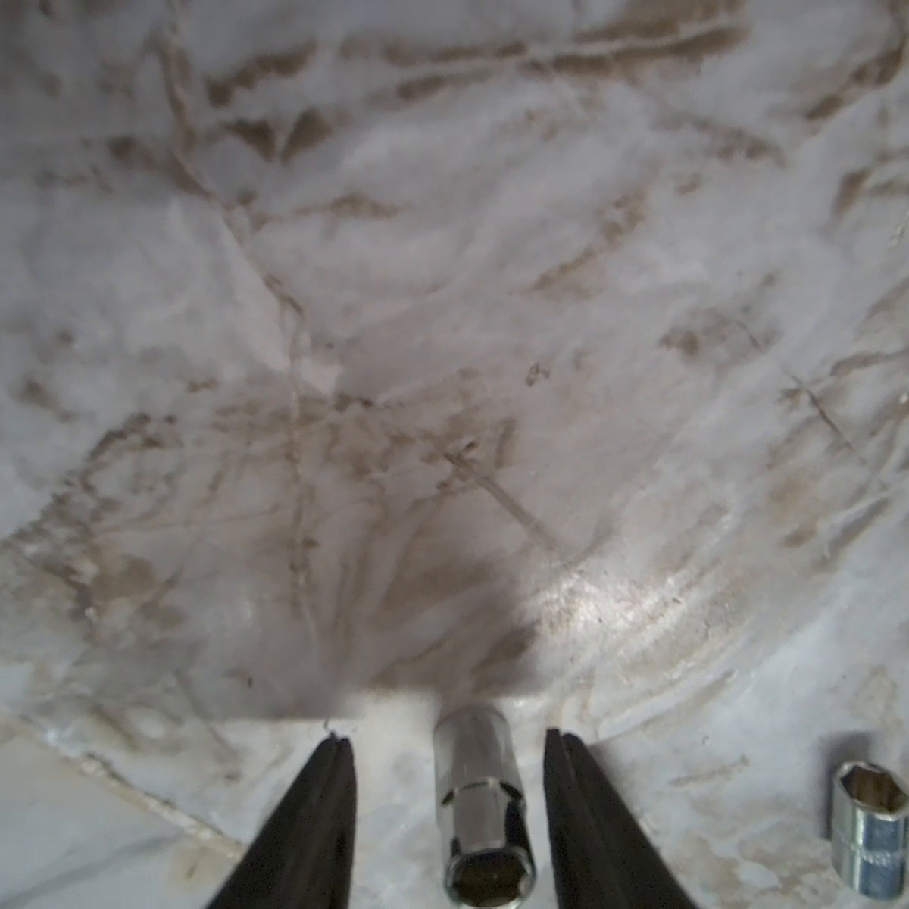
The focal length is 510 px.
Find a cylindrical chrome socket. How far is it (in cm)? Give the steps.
Location: (482, 804)
Endpoints: (435, 813), (524, 802)
Size in the image = √((524 − 435)² + (813 − 802)²) = 90 px
True size ≈ 1.6 cm
Distance from the camera = focal length × true size ÷ size in the image = 510 × 1.6 ÷ 90 = 9.1 cm
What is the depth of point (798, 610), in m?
0.106
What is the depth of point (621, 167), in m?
0.080
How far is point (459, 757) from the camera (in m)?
0.097
